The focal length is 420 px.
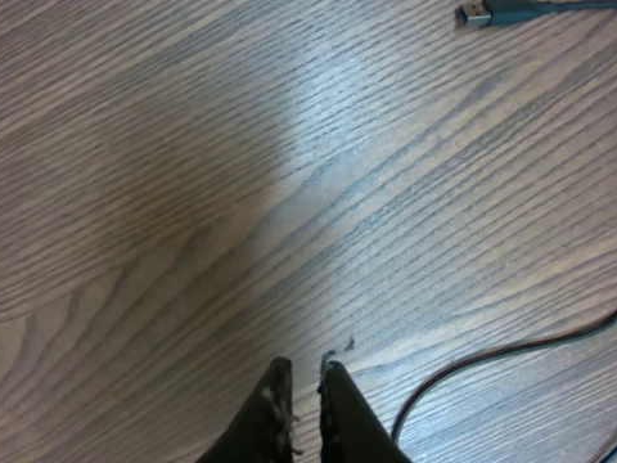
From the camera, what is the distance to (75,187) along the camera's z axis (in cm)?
23.3

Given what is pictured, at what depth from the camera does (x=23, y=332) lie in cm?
24.7

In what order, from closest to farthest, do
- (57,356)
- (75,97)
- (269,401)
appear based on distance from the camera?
(269,401)
(75,97)
(57,356)

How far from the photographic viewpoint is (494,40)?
0.749ft

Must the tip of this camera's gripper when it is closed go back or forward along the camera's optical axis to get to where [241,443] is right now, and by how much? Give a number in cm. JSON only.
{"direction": "back", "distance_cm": 3.7}

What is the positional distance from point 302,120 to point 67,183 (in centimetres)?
13.5

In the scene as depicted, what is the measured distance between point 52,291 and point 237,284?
4.23 inches

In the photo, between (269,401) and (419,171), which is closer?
(269,401)

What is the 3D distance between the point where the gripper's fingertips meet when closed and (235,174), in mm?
161

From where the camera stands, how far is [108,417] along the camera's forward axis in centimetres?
26.1

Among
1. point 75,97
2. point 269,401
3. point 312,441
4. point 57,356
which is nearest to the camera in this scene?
point 269,401

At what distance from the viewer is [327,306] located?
0.834 ft

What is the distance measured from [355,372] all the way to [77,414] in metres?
0.175

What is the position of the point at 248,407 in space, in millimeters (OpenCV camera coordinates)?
(-10, 29, 69)

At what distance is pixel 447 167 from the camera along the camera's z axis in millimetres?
241

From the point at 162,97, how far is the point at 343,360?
187mm

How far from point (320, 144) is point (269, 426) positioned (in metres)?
0.188

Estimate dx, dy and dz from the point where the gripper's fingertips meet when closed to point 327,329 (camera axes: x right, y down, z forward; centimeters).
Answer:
(1.1, 2.7, 16.2)

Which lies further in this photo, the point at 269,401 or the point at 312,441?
the point at 312,441

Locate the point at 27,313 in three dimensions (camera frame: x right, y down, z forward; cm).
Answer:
(-16.5, 4.8, 24.5)

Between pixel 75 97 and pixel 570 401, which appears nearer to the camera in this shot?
pixel 75 97

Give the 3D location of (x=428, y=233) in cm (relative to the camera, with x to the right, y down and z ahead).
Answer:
(7.2, 0.1, 24.9)

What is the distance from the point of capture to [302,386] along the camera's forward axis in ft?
0.867

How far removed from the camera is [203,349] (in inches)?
10.06

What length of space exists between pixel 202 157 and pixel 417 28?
137mm

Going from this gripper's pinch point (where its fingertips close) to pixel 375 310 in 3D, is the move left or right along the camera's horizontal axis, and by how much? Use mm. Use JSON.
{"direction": "right", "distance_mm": 41}

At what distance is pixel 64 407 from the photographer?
258 millimetres
